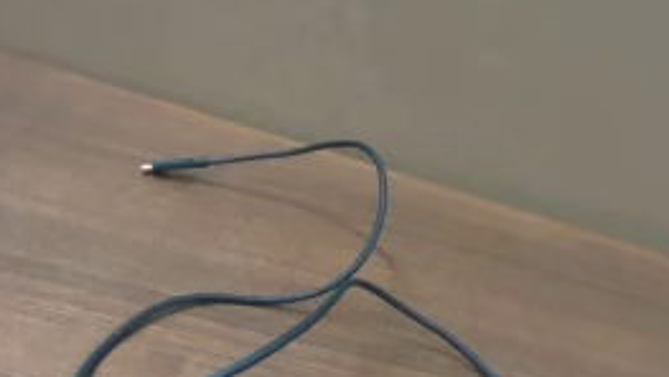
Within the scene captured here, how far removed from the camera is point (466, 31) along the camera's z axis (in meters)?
0.596

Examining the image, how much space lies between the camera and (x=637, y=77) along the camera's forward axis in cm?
59.0

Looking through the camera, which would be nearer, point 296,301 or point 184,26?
point 296,301

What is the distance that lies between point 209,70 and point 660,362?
0.381 metres

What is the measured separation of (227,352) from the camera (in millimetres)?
393

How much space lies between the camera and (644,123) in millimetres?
601

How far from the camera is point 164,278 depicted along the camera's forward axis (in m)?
0.434

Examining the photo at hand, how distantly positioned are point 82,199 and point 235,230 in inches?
3.44

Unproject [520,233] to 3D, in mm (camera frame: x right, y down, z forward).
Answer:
(135, 33, 589)

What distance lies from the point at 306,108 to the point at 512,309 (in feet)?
0.773

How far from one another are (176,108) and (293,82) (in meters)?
0.089

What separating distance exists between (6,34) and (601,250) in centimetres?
47.3

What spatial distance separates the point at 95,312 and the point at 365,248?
17.2cm

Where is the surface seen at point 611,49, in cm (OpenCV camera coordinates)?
(19.8, -9.8, 58.5)

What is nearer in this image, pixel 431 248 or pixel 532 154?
pixel 431 248

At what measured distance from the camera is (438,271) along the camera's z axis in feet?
1.674

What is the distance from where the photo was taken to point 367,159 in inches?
25.02

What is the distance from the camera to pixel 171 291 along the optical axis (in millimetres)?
425

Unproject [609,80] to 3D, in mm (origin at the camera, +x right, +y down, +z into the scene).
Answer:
(200, -78, 594)

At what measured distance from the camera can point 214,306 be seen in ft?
1.383

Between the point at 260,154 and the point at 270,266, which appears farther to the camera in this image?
the point at 260,154

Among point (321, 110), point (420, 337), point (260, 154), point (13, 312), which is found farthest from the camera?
point (321, 110)

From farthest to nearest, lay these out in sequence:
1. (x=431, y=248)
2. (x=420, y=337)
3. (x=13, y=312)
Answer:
(x=431, y=248) → (x=420, y=337) → (x=13, y=312)
